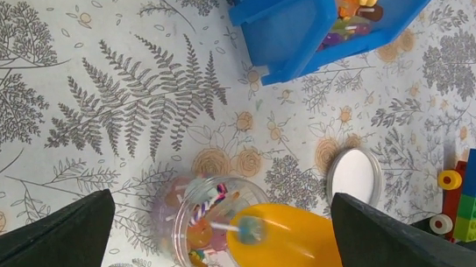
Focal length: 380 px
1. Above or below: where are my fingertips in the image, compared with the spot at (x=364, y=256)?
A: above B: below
A
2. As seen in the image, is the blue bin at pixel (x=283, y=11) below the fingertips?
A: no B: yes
A
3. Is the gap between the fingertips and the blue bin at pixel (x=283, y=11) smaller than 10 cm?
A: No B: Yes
A
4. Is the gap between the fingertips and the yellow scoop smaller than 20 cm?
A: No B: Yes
B
